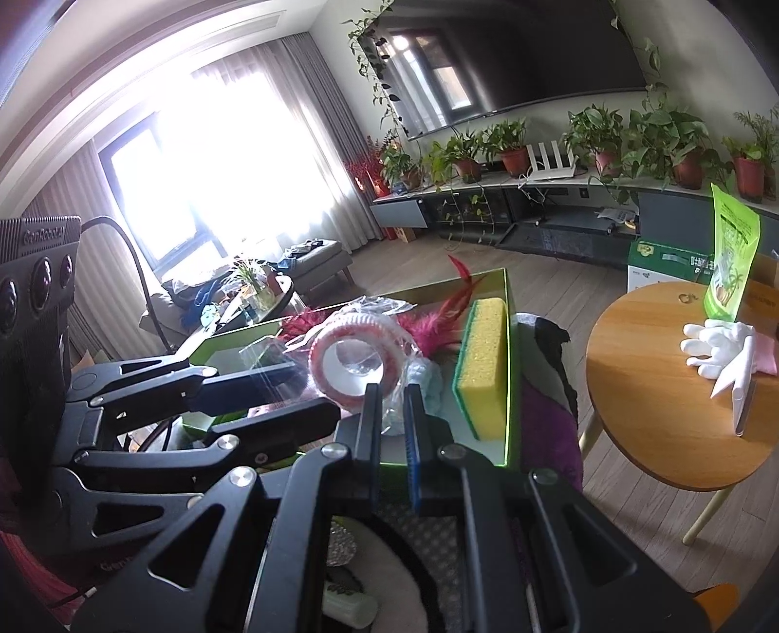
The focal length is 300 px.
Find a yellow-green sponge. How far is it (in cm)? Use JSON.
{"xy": [480, 385], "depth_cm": 17.3}
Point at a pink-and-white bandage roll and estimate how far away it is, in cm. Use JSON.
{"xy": [336, 381], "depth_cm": 12.6}
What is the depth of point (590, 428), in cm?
36.3
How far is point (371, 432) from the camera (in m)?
0.087
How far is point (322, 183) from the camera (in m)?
2.442
